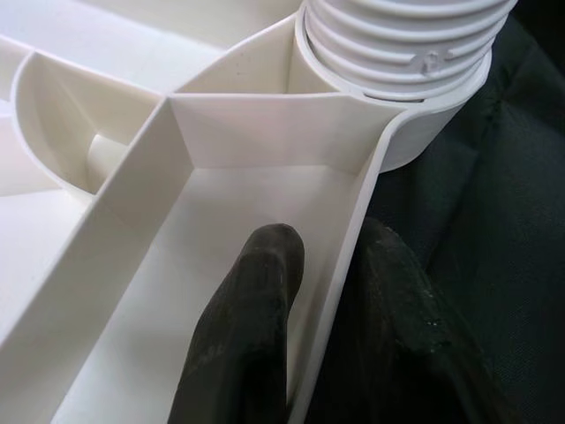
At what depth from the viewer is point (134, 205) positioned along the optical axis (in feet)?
0.35

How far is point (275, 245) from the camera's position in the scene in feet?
0.26

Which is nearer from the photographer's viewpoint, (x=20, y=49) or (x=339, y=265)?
(x=339, y=265)

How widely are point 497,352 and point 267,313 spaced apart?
7.9 centimetres

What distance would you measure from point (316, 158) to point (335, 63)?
0.129ft

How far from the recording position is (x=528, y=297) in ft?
0.36

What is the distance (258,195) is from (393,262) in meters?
0.07

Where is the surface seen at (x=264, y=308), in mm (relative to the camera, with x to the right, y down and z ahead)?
(-4, 17, 61)

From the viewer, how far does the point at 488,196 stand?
12.5 centimetres

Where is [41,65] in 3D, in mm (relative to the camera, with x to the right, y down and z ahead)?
(-84, -50, 121)

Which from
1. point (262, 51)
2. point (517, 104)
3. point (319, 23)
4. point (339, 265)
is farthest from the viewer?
point (517, 104)

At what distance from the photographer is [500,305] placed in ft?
0.35

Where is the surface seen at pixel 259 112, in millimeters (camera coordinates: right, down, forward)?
(-8, -31, 109)

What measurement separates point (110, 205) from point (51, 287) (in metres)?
0.02

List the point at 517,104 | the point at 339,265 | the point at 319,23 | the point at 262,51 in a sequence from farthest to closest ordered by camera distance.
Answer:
1. the point at 517,104
2. the point at 262,51
3. the point at 319,23
4. the point at 339,265

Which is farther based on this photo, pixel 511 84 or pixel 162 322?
pixel 511 84

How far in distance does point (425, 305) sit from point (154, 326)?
8.7 cm

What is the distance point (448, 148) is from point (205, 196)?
0.09 metres

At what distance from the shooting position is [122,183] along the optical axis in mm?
97

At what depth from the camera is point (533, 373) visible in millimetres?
100

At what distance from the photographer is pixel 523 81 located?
14.8cm

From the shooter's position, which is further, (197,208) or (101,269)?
(197,208)

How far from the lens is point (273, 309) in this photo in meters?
0.06
